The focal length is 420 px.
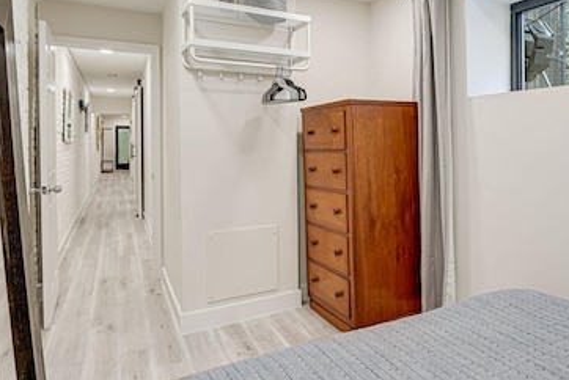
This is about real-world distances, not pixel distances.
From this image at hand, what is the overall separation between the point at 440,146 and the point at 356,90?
1116mm

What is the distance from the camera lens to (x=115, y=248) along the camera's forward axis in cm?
561

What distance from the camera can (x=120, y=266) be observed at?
16.0 ft

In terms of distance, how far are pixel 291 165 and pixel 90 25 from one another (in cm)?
214

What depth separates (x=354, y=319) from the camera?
2757 millimetres

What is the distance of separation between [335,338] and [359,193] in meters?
1.41

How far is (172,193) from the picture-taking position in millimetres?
3589

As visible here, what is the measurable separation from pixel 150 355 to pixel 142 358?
5cm

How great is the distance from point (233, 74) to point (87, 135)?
6.97 m

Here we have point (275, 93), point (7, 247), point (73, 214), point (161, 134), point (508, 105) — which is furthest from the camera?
point (73, 214)

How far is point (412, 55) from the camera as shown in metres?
2.90

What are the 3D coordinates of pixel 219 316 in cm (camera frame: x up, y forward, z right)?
(-85, 318, -41)

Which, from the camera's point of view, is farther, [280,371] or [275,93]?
[275,93]

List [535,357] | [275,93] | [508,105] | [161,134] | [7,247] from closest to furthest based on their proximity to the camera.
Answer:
1. [535,357]
2. [7,247]
3. [508,105]
4. [275,93]
5. [161,134]

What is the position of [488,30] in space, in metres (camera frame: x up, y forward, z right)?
(1.07, 2.53, 1.36)

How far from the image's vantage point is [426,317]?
1500 mm

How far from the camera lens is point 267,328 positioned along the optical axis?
3.08 m

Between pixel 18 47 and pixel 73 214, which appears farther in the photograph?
pixel 73 214

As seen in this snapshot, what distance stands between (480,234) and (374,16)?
6.63 ft

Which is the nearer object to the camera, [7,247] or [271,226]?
[7,247]

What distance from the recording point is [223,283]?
3.20 metres

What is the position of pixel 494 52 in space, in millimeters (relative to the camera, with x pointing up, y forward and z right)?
(922, 2556, 1412)

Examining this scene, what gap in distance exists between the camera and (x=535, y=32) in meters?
2.52
